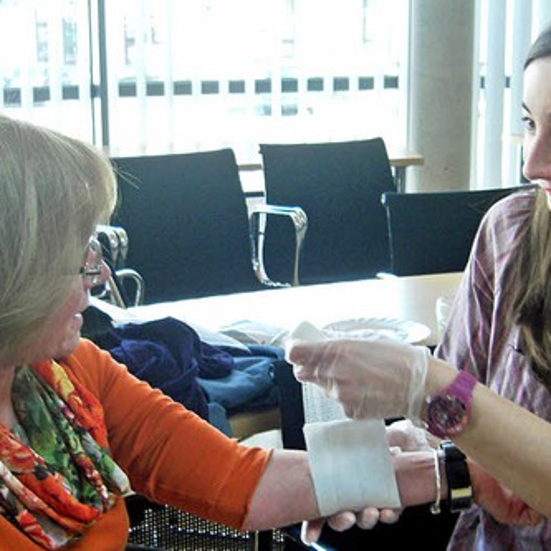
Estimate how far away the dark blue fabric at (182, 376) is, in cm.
218.6
